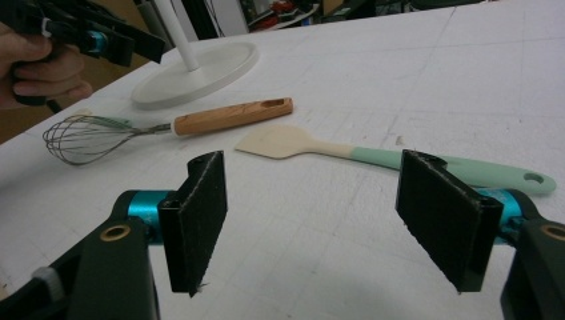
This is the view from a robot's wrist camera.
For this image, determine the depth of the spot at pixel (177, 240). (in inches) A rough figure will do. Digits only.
3

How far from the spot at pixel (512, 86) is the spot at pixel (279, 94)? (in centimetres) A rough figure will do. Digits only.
21

